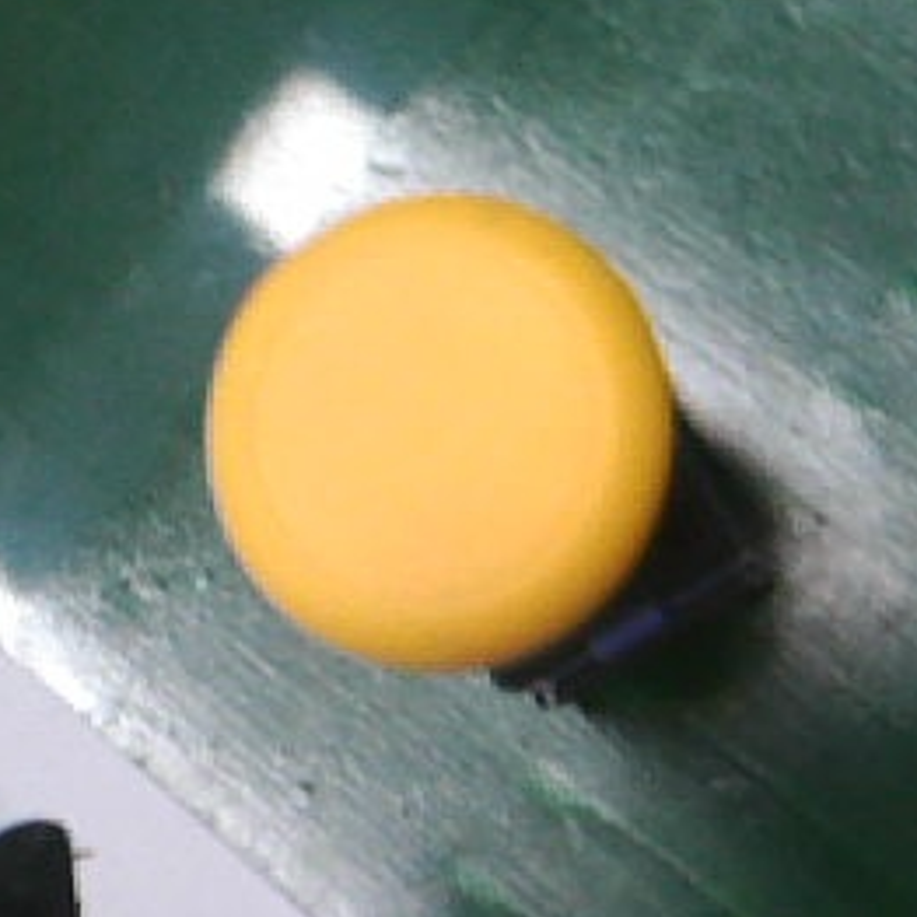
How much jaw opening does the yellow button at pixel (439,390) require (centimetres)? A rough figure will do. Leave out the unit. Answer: 4
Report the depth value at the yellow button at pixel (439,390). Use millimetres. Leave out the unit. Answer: 129
